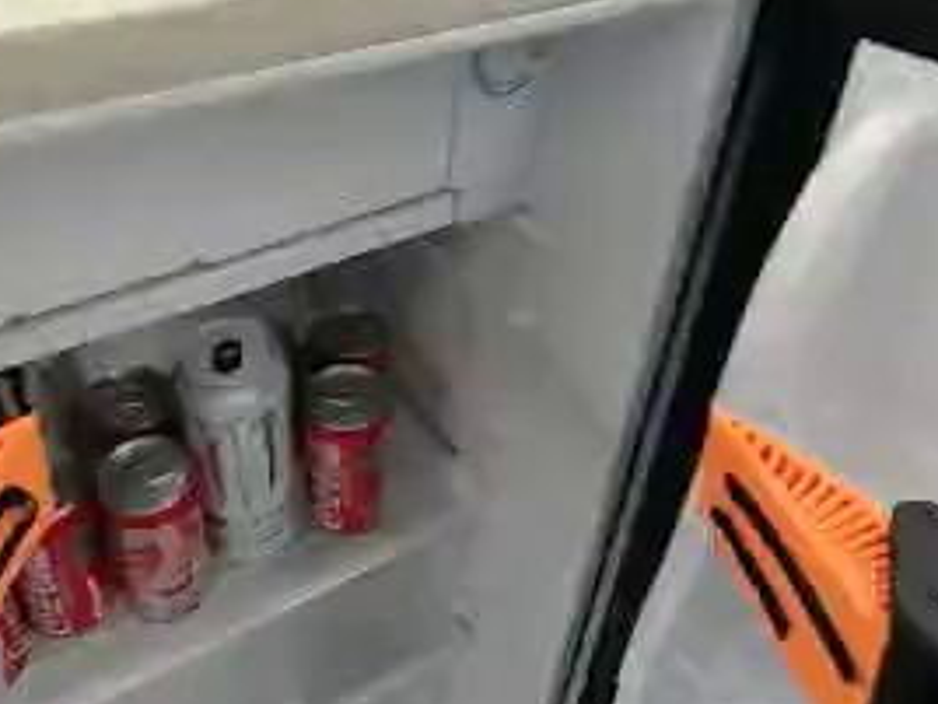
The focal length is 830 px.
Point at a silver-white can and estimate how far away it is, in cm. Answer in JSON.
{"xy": [236, 369], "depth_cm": 45.0}
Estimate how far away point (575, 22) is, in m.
0.256
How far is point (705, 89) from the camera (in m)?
0.312
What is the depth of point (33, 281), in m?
0.308
